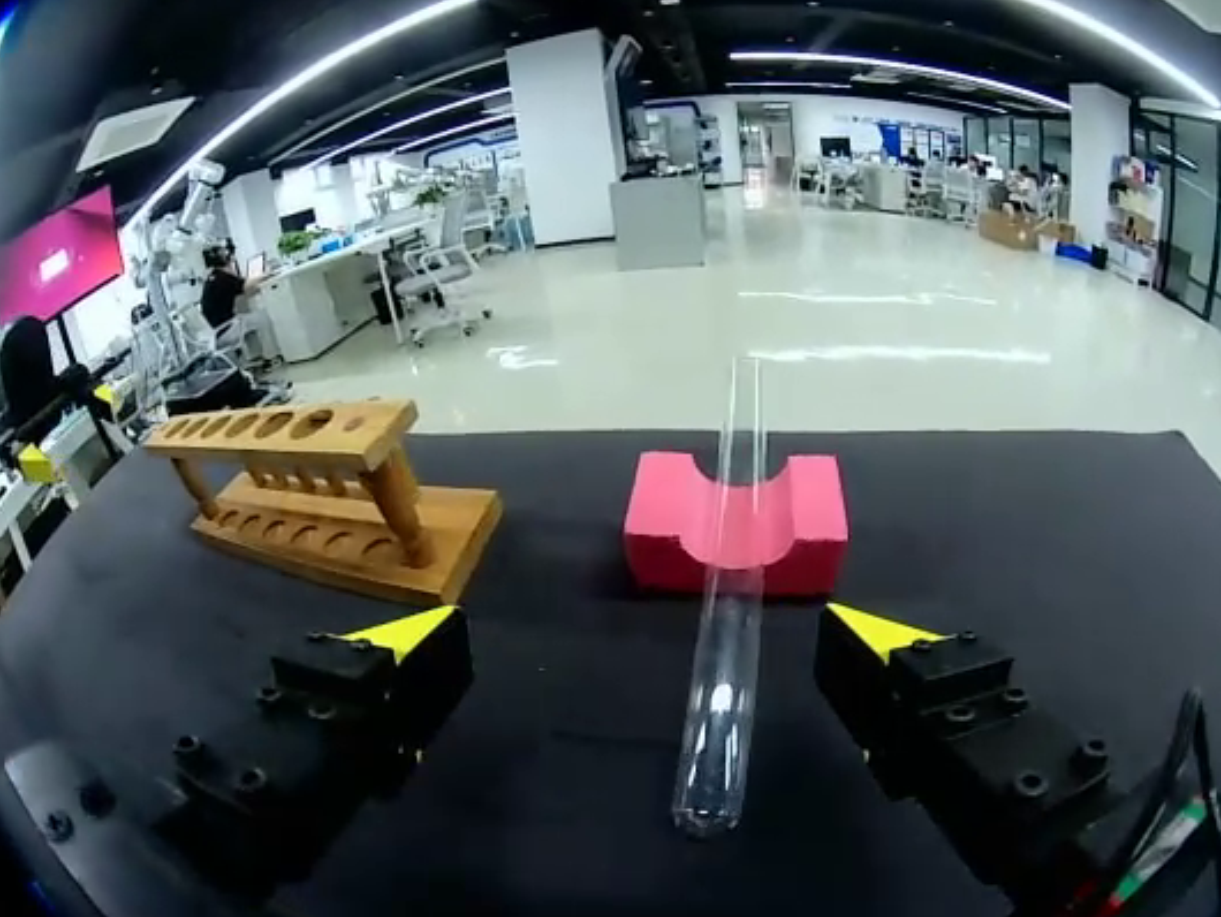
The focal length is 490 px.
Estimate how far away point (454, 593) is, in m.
0.19
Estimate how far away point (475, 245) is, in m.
4.67
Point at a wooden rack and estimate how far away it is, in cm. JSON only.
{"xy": [325, 505], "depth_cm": 23.1}
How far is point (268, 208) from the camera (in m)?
4.24
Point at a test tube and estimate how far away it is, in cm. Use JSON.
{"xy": [724, 664], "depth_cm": 15.4}
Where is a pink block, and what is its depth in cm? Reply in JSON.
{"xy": [795, 540], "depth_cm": 16.1}
